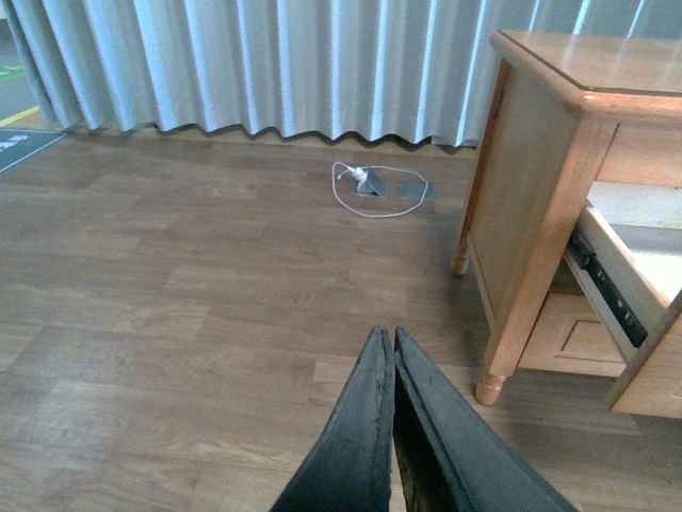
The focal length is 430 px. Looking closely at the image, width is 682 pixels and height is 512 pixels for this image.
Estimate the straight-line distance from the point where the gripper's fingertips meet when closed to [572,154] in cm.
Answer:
41.9

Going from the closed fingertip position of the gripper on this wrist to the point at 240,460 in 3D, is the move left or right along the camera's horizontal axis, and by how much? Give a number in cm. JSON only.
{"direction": "left", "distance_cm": 15.9}

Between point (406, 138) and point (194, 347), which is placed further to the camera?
point (406, 138)

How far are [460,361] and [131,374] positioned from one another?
59.9 centimetres

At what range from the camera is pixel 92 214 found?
1176 millimetres

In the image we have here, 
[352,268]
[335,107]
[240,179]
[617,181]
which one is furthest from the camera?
[335,107]

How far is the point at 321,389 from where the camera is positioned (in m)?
0.74

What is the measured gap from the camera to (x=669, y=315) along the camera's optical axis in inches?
12.78

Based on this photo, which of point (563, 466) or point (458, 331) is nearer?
point (563, 466)

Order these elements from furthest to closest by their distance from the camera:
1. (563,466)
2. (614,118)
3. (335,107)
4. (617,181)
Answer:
1. (335,107)
2. (563,466)
3. (617,181)
4. (614,118)

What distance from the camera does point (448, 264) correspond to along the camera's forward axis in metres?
1.05

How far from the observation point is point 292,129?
1.62 m

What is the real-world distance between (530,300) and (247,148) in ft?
4.23

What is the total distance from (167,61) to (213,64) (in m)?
0.17

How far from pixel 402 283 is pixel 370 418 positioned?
0.92m

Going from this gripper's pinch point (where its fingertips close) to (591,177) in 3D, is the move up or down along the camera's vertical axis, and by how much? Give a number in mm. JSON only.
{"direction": "up", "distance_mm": 107}

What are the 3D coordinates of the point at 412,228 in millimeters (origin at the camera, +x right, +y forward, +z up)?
(200, 1175, 92)

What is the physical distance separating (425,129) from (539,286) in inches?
47.91

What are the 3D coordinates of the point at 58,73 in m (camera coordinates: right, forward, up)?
(-1.051, 1.566, 0.702)

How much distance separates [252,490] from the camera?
23.27 inches

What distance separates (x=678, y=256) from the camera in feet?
1.74

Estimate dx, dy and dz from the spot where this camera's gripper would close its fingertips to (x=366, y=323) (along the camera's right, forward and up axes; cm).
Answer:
(4.2, 77.1, -10.8)

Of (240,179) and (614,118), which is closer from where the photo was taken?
(614,118)

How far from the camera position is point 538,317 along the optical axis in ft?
1.88

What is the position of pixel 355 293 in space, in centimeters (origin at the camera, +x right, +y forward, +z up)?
(3.3, 95.0, -7.1)

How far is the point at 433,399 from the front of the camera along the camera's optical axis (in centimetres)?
7.4

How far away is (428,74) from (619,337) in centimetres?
131.8
